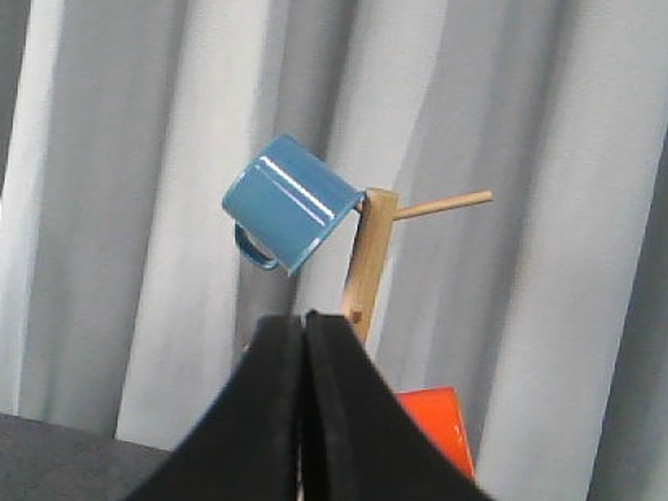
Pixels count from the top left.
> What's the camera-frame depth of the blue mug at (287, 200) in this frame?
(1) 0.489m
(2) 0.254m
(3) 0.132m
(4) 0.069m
(1) 0.489m
